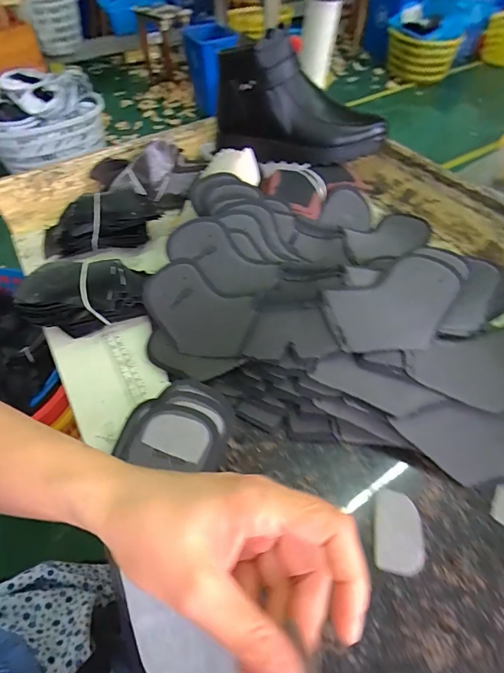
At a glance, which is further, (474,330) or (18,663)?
(474,330)

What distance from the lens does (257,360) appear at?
0.362 metres

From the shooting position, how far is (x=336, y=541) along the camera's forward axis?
172 mm

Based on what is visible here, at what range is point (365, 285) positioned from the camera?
383mm

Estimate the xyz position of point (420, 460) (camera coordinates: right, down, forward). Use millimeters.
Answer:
(147, 108, 330)

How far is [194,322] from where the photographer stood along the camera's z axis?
16.68 inches

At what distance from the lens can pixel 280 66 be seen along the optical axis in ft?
1.651

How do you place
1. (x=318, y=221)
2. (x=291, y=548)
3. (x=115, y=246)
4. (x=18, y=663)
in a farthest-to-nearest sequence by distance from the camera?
(x=115, y=246) > (x=318, y=221) > (x=18, y=663) > (x=291, y=548)

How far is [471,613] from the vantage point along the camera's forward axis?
26.7 centimetres

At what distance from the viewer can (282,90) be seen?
50.4cm

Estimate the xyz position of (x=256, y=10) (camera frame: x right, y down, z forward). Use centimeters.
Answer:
(2.7, -189.7, 221.6)

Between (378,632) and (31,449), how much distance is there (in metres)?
0.260

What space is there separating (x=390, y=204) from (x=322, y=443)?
44.3cm

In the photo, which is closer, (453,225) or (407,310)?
(407,310)

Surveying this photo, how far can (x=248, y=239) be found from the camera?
0.463 metres

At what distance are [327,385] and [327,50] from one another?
58.8 centimetres

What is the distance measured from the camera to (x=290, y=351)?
0.353 meters

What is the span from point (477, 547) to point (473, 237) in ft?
1.301

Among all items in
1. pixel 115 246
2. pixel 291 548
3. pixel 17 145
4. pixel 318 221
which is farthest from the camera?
pixel 17 145

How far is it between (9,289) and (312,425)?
1123mm

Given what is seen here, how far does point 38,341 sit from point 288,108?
0.831 meters

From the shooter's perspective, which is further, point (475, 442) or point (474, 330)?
point (474, 330)

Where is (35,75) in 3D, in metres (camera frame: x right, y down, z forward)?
(-1.021, -1.230, 1.793)
